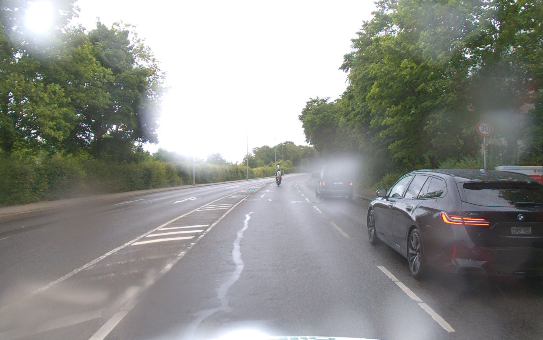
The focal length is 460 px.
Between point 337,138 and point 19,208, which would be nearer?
point 19,208

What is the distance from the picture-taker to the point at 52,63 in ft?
75.8

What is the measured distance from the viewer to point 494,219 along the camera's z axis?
5.09 m

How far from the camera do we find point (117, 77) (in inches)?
1195

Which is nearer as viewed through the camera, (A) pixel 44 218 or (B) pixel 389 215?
(B) pixel 389 215

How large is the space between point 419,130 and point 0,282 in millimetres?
19123

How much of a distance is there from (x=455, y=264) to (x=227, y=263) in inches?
131

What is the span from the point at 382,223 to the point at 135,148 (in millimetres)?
36218

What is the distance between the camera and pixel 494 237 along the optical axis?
5.08 metres

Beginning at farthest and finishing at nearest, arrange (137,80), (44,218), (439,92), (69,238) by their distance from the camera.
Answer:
(137,80) → (439,92) → (44,218) → (69,238)

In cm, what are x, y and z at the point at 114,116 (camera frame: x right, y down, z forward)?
(-1043, -313, 2960)

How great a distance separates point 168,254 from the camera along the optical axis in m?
7.50

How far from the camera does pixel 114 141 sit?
35.7 m

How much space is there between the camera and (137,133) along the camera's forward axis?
3515cm

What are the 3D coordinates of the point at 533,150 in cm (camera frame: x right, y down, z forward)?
(1047, -66, 1856)

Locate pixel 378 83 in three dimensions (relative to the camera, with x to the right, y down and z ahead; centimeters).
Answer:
(491, -384, 2189)

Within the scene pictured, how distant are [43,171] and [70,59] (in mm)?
6327

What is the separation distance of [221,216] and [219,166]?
5731 cm

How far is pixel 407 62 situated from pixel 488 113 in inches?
159

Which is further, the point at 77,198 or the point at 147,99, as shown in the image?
the point at 147,99

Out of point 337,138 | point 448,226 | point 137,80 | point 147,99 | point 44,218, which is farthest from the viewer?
point 337,138

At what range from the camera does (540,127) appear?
670 inches

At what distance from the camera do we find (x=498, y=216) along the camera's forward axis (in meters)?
5.09
